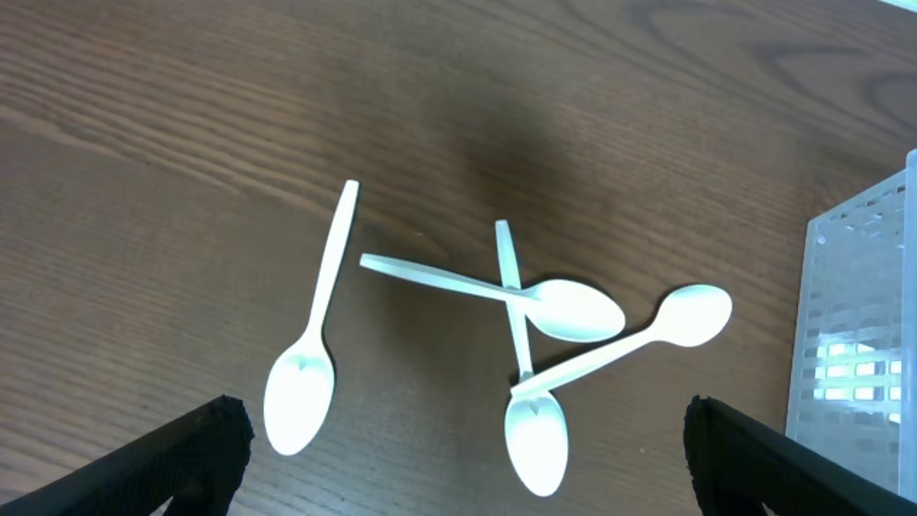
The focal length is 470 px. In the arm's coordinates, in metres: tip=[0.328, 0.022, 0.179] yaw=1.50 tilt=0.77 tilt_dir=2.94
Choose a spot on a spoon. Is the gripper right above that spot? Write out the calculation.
Spoon: at (301, 379)
Going straight down, the gripper lands at: (416, 412)
Offset right in the picture ≈ -0.066 m
Offset up in the picture ≈ 0.017 m
Picture right, in the arm's axes = (cos(yaw), sin(yaw)) = (cos(1.50), sin(1.50)) = (0.071, 0.997)
Picture up, in the arm's axes = (-sin(yaw), cos(yaw)) = (-0.997, 0.071)
Move = offset right × picture right + offset up × picture up = -0.066 × (0.071, 0.997) + 0.017 × (-0.997, 0.071) = (-0.022, -0.065) m
Goal = tip + move = (0.328, 0.022) + (-0.022, -0.065) = (0.306, -0.043) m
Distance to move = √((-0.022)² + (-0.065)²) = 0.069 m
Lined up (within 0.02 m)? 0.069 ≥ 0.02, so no
